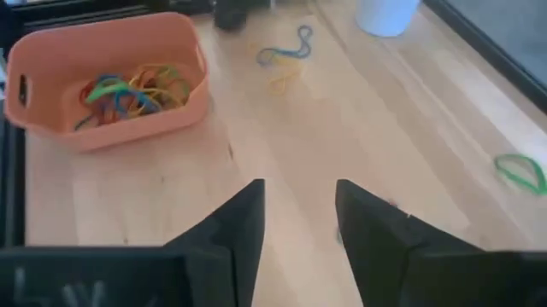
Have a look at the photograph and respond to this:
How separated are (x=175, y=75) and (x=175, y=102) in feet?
0.188

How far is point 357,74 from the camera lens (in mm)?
445

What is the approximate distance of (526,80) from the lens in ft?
1.465

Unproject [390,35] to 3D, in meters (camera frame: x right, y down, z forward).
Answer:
(0.213, -0.211, 0.497)

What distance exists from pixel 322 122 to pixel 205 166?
0.563 ft

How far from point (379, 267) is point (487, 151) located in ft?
1.380

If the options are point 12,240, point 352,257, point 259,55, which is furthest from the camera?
point 259,55

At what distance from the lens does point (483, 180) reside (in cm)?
36.3

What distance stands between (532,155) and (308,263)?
36.1 cm

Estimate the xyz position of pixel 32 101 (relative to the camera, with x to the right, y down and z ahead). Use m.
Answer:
(-0.267, -0.056, 0.305)

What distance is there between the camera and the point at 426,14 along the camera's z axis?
1.787ft

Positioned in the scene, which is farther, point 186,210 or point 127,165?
point 127,165

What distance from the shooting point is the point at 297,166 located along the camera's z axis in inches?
13.88

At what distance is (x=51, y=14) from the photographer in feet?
1.460

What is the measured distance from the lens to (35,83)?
0.323 m

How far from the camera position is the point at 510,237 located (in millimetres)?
326

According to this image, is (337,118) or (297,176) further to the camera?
(337,118)

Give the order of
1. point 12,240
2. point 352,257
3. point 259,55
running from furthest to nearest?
1. point 259,55
2. point 12,240
3. point 352,257

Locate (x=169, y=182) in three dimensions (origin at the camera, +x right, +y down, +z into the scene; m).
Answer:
(-0.121, 0.035, 0.329)

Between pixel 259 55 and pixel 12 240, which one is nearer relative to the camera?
pixel 12 240

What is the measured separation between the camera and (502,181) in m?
0.364

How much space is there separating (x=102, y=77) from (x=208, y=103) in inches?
5.98

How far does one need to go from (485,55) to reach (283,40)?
1.185ft
